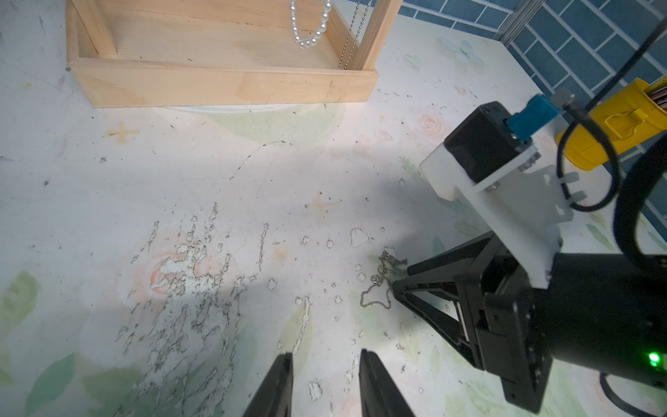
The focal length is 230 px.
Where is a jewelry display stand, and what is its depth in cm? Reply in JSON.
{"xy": [154, 52], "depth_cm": 24.6}
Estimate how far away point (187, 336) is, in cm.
15.6
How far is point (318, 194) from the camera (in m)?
0.24
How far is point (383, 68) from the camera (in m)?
0.38
